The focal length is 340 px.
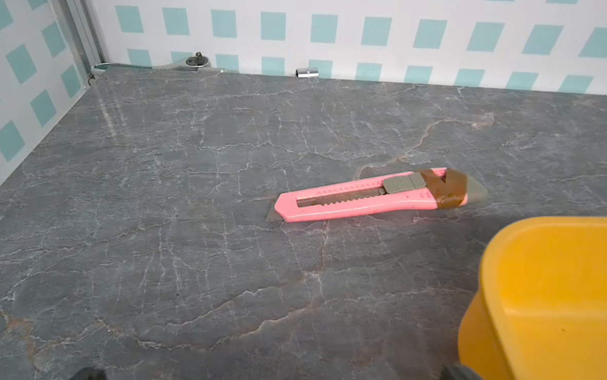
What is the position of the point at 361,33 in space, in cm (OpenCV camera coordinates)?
(6.5, -17.1, 41.5)

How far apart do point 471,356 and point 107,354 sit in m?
0.191

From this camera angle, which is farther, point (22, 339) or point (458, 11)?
point (458, 11)

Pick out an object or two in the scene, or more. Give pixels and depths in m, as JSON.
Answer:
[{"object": "grey tabletop", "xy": [111, 110], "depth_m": 0.341}]

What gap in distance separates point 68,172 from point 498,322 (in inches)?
12.37

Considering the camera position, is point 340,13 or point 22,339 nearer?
point 22,339

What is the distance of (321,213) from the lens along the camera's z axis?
25.2cm

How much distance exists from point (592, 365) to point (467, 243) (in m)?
0.086

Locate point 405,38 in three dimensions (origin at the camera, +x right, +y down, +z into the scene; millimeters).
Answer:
(115, -164, 418)

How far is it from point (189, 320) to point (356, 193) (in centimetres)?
14.6

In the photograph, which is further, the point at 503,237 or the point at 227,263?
the point at 227,263

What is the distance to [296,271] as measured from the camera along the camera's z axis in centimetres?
22.7

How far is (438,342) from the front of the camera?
0.666 feet

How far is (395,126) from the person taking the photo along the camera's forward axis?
34.8 cm

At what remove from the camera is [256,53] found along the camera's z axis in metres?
0.432

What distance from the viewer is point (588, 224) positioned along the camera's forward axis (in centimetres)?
18.4

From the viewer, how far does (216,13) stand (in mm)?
403

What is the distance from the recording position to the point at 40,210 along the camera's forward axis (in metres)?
0.245
